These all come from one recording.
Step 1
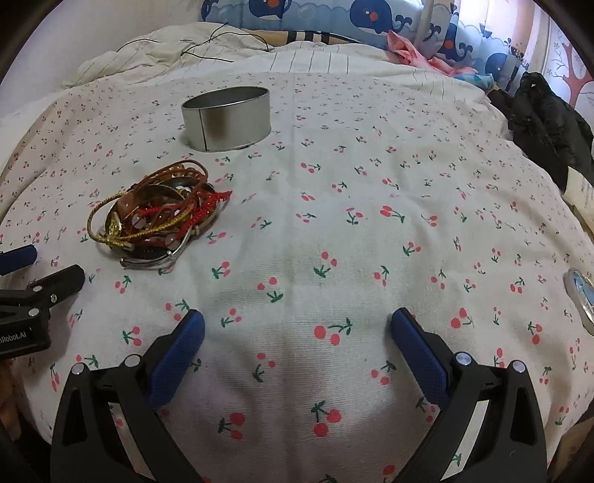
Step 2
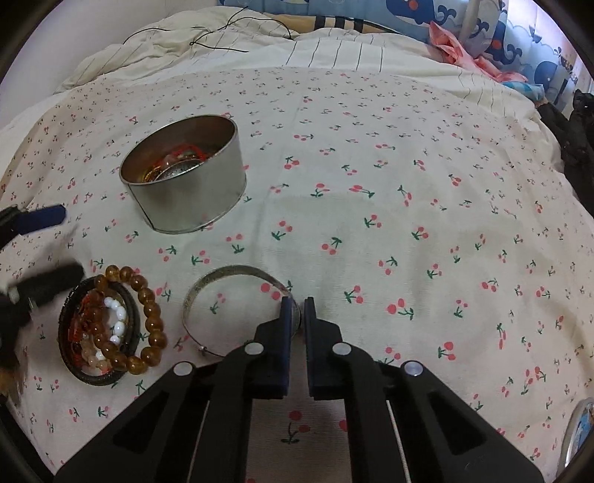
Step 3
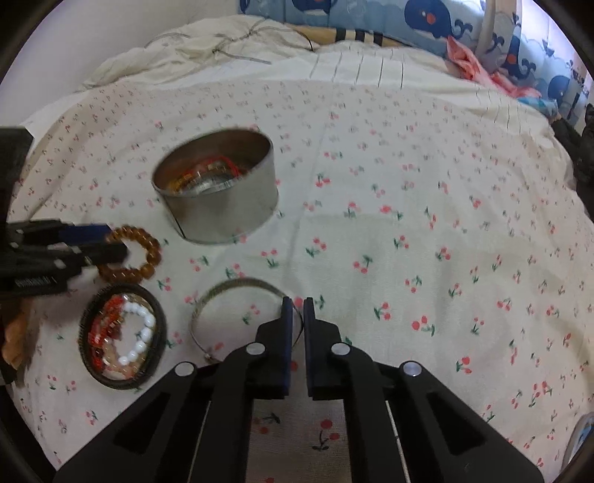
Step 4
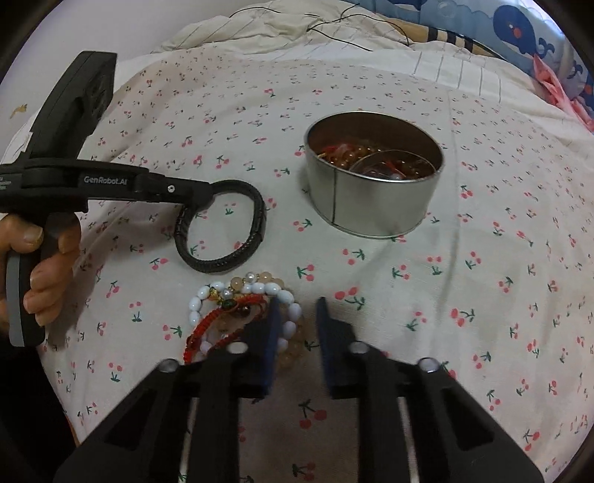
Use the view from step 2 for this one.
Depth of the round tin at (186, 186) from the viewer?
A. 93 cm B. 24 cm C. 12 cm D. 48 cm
C.
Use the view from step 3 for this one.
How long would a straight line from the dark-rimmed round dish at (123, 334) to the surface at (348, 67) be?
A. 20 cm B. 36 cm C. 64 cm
C.
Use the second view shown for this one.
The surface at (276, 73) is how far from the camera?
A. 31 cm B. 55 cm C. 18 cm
A.
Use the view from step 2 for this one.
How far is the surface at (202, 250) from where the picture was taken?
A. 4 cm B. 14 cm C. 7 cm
B.
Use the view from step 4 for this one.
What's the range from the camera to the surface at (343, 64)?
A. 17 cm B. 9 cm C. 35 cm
C.
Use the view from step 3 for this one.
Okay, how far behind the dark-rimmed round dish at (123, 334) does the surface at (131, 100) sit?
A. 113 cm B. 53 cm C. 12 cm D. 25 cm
D.
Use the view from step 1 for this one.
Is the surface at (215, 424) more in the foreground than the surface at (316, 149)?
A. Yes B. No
A.
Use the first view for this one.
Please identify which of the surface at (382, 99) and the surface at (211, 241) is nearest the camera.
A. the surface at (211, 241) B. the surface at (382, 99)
A.
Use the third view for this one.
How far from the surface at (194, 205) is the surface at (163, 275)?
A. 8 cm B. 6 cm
B.
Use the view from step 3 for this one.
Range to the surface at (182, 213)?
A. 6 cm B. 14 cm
B.
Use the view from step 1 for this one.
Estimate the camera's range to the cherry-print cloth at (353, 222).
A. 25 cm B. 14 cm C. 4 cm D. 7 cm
B.
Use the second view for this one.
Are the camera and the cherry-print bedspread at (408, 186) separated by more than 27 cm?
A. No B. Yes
A.
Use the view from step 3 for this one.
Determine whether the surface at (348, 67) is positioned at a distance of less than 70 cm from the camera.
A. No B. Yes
B.
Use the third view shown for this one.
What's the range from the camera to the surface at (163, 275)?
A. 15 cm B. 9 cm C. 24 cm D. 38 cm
A.
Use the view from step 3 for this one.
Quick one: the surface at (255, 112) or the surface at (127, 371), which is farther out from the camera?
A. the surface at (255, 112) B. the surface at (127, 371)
A.
